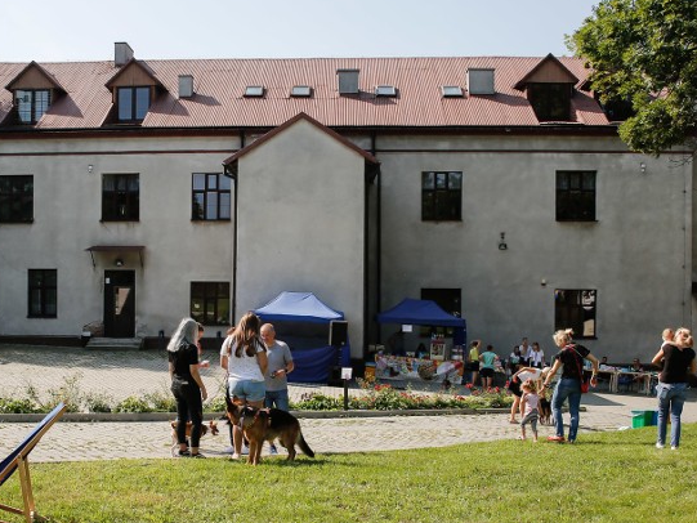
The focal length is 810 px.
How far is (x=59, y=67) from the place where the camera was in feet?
114

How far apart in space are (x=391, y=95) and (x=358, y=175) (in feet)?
24.1

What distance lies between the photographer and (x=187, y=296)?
1191 inches

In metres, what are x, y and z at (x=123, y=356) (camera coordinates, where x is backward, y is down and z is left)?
(-28.00, 3.32, 7.90)

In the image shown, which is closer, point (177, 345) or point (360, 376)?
point (177, 345)

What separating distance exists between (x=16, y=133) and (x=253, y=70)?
10071 mm

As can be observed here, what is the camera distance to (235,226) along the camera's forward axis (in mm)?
27054

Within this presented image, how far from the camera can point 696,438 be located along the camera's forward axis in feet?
43.4

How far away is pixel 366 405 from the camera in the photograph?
1784 cm

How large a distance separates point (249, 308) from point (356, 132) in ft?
27.4

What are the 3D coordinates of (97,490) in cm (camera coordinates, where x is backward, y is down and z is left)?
(-815, 234, 257)

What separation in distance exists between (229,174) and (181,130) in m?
4.13

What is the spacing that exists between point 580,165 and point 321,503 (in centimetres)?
2472

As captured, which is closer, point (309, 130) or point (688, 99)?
point (688, 99)

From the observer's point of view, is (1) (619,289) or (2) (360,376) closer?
(2) (360,376)

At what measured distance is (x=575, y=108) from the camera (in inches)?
1226

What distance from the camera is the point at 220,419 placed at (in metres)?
15.2

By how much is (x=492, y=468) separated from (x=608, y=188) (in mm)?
22413

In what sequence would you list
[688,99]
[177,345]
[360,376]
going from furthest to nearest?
1. [360,376]
2. [688,99]
3. [177,345]

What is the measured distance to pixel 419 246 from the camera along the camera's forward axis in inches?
1186

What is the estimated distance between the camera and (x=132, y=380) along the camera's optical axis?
869 inches

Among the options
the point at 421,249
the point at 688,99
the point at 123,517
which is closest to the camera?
the point at 123,517

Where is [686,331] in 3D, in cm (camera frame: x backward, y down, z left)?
(-1251, 104, -498)
